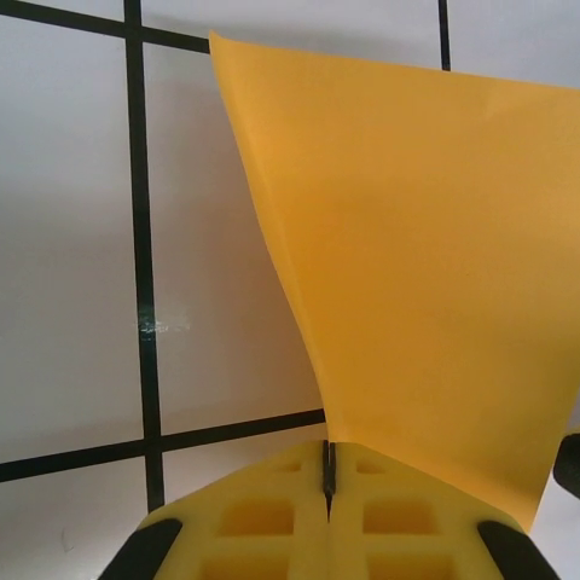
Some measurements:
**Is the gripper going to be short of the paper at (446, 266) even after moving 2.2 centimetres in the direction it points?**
Yes.

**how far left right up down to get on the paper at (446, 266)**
2.9 centimetres right, 2.5 centimetres up.

